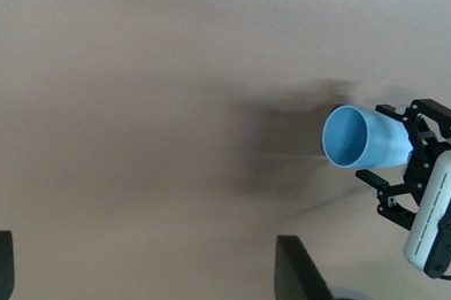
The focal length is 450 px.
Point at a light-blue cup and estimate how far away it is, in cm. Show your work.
Location: (361, 138)
Endpoints: (367, 109), (367, 168)
Apparent span = 168 - 109 = 59 px
Physical span ~ 6.9 cm
Depth = focal length * physical span / apparent span = 450 * 6.9 / 59 = 52.6 cm
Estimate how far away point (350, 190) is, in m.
0.650
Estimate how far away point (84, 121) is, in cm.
49.7
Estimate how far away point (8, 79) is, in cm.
45.9
